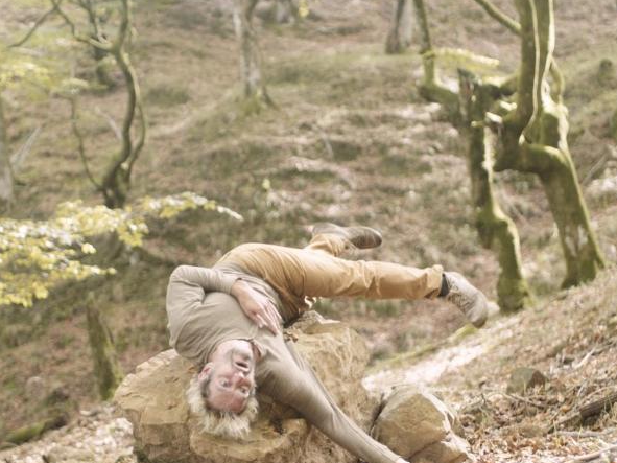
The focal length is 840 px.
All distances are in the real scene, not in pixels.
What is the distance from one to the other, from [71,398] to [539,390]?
11.0 m

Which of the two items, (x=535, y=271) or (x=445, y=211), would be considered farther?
(x=445, y=211)

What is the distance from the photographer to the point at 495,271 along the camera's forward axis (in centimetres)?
1656

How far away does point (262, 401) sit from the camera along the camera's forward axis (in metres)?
5.49

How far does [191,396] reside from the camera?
5190 millimetres

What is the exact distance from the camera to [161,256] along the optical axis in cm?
1828

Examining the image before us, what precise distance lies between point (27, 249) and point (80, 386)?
7.20m

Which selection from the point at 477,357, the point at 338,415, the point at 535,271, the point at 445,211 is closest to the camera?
the point at 338,415

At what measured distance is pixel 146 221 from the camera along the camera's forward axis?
19.9 meters

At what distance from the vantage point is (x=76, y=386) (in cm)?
1603

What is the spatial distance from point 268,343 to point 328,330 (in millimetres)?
1052

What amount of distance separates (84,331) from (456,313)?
25.5ft

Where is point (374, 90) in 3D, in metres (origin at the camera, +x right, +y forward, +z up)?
(1.67, 22.62, 3.67)

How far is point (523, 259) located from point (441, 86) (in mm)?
3975

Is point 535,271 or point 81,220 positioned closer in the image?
point 81,220

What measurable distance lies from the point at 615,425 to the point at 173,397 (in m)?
2.86

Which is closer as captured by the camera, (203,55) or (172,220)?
(172,220)

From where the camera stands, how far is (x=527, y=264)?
15.7m

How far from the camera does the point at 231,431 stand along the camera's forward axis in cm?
509

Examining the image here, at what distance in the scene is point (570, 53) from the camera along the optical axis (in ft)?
82.4

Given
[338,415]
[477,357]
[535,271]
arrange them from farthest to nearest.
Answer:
[535,271] > [477,357] > [338,415]

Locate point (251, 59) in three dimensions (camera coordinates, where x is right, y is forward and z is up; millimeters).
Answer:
(-1466, 21293, 4291)

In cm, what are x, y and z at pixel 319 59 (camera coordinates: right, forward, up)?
(28, 2459, 491)
